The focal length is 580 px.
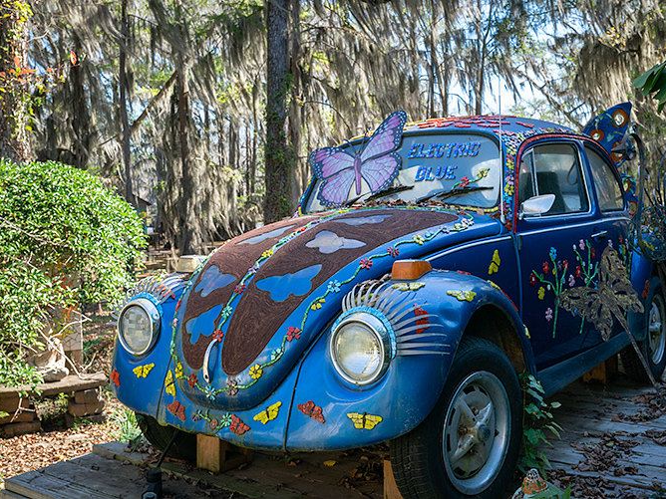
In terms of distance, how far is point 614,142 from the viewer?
4.87 metres

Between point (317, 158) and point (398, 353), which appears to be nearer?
point (398, 353)

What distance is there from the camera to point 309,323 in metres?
2.52

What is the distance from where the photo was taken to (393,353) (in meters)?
2.23

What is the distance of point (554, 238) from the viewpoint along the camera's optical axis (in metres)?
3.61

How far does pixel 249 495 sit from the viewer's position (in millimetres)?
2753

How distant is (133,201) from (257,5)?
642 centimetres

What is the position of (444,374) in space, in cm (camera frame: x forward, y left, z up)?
(227, -43, -49)

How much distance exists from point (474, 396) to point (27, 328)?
4402mm

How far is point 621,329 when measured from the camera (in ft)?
14.5

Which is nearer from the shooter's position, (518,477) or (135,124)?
(518,477)

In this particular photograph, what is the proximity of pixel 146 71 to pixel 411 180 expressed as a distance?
13.4m

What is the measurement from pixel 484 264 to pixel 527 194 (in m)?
0.73

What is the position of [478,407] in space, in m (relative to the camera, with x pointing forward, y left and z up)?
(2.59, -0.65, -0.71)

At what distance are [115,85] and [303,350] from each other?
15191 mm

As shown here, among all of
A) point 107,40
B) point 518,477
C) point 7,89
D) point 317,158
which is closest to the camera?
point 518,477

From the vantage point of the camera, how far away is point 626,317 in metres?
4.19

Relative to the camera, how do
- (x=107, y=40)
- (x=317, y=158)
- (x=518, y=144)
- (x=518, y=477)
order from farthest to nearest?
1. (x=107, y=40)
2. (x=317, y=158)
3. (x=518, y=144)
4. (x=518, y=477)

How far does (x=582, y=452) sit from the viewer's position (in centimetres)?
325

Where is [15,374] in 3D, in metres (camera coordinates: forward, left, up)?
(5.27, 2.86, -1.13)

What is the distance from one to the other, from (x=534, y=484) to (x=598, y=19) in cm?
1122

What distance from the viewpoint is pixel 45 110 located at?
14.1 metres

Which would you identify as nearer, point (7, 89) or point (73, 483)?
point (73, 483)
